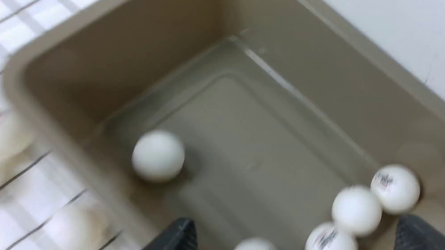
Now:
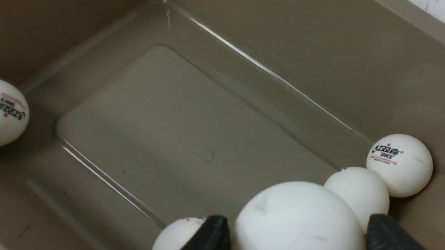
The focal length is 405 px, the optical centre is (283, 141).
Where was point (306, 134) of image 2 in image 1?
[329, 155]
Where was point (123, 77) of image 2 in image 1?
[200, 99]
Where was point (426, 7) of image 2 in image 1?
[425, 81]
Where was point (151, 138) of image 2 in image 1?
[217, 148]
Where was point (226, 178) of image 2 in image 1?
[266, 183]
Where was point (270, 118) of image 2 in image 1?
[304, 139]
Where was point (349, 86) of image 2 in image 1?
[365, 124]
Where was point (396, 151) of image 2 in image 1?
[392, 180]
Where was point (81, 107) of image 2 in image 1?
[170, 120]
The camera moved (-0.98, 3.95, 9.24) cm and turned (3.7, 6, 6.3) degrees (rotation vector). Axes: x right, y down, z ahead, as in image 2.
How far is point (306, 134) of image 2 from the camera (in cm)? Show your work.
Same point in image 1: (329, 155)
Lens distortion: small
With the camera's turn undone = (329, 155) rotated by (-3.7, -6, -6.3) degrees = (289, 178)
Parallax in y = 178 - 134 = 44 px
Pixels from centre = 178 - 141 = 37 px
Depth = (focal length × move down - pixels from centre × move ahead) / parallax = (405 × 3.95 - 37 × 9.24) / 44 = (1599.75 - 341.88) / 44 = 1257.87 / 44 = 28.6 cm
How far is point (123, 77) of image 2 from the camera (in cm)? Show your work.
Same point in image 1: (200, 99)
Lens distortion: small
With the camera's turn undone = (200, 99) rotated by (-3.7, -6, -6.3) degrees = (152, 136)
Parallax in y = 136 - 77 = 59 px
Pixels from centre = 136 - 141 = -5 px
Depth = (focal length × move down - pixels from centre × move ahead) / parallax = (405 × 3.95 - (-5) × 9.24) / 59 = (1599.75 - (-46.2)) / 59 = 1645.95 / 59 = 27.9 cm
